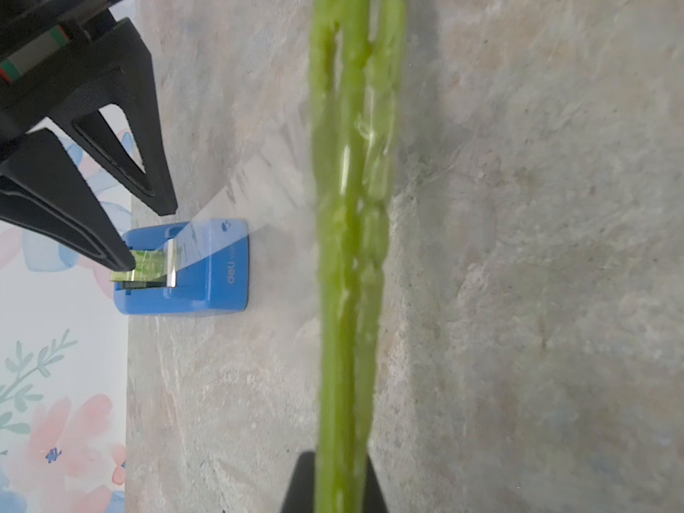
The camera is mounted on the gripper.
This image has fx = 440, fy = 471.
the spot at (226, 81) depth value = 29.7 cm
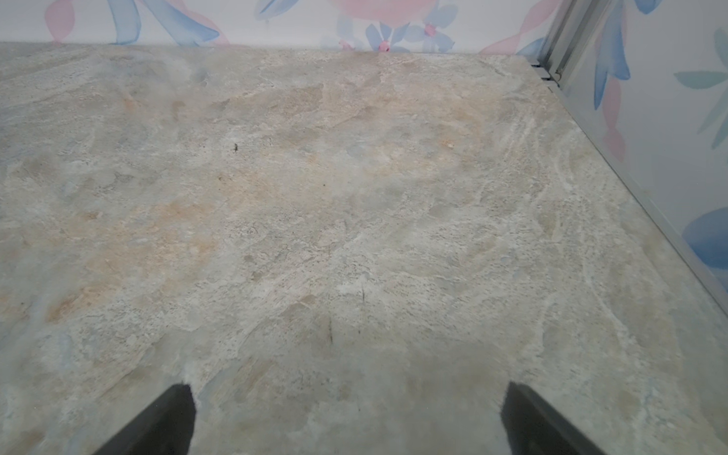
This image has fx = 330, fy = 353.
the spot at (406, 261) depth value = 21.3 cm
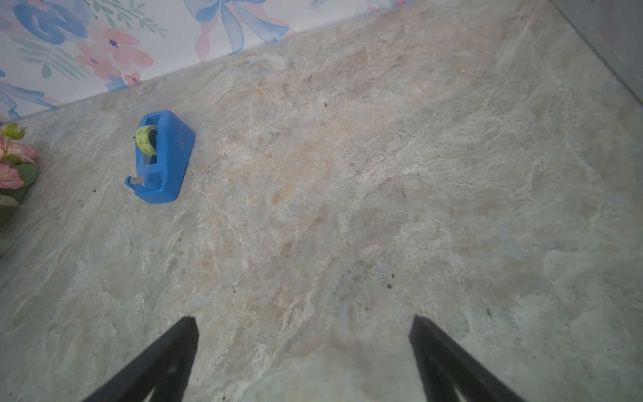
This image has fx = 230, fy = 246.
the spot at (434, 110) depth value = 27.8 cm
